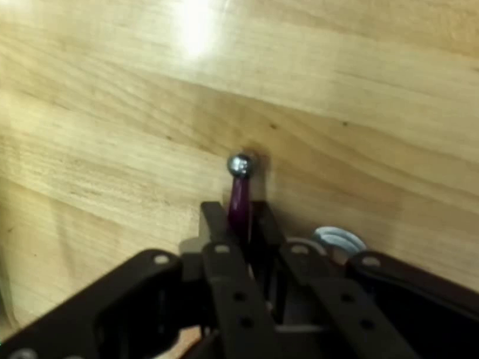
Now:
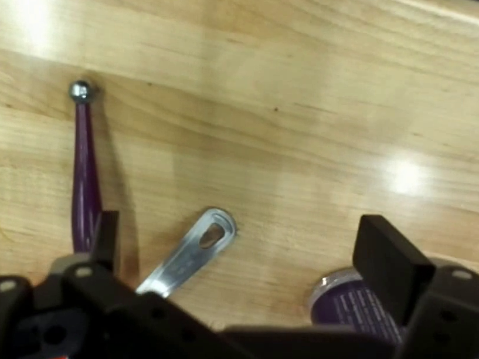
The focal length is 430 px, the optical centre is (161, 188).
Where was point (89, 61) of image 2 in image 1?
[268, 93]
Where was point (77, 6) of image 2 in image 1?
[262, 26]
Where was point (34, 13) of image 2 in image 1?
[209, 36]
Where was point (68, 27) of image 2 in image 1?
[247, 52]
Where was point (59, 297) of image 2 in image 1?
on the gripper
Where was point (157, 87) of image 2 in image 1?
[353, 128]
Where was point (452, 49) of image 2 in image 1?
out of view
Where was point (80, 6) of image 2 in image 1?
[264, 26]
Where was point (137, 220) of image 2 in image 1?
hidden
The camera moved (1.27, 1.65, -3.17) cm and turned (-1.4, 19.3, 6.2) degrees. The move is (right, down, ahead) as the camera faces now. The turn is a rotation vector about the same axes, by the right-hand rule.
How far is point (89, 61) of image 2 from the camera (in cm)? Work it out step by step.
Match in image 1: (268, 93)
Lens distortion: small
Corrected for the turn = (268, 93) rotated by (1.4, -19.3, -6.2) degrees = (110, 81)
Shift in x = 110 − 89 = 21 px
Pixels from centre = 110 − 161 = -51 px
Depth = (focal length × move right − pixels from centre × move ahead) / shift = (430 × 1.27 − (-51) × (-3.17)) / 21 = (546.1 − 161.67) / 21 = 384.43 / 21 = 18.3 cm
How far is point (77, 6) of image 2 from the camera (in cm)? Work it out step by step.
Match in image 1: (262, 26)
Lens distortion: small
Corrected for the turn = (262, 26) rotated by (1.4, -19.3, -6.2) degrees = (97, 14)
Shift in x = 97 − 77 = 20 px
Pixels from centre = 97 − 161 = -64 px
Depth = (focal length × move right − pixels from centre × move ahead) / shift = (430 × 1.27 − (-64) × (-3.17)) / 20 = (546.1 − 202.88) / 20 = 343.22 / 20 = 17.2 cm
